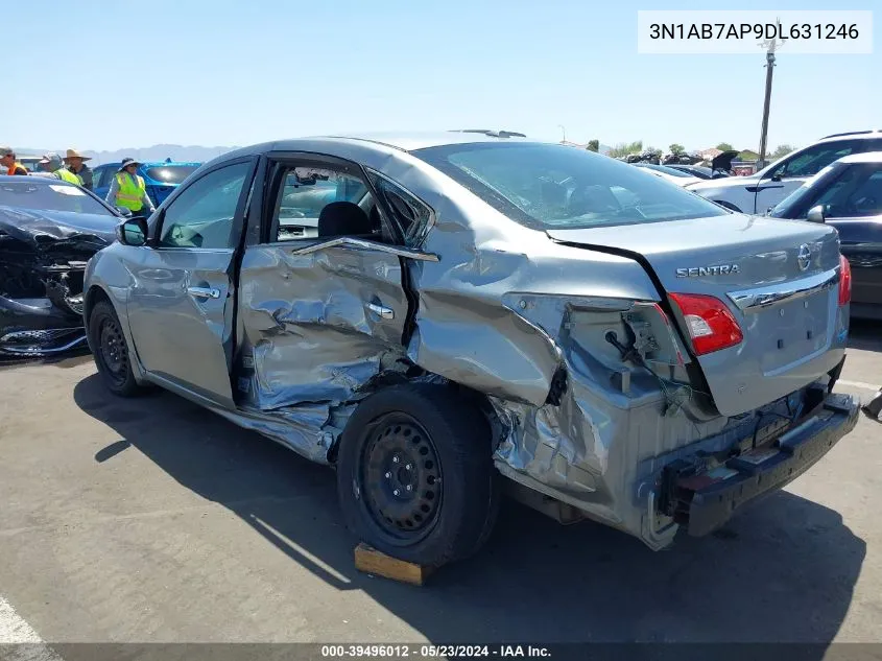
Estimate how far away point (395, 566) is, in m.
3.07
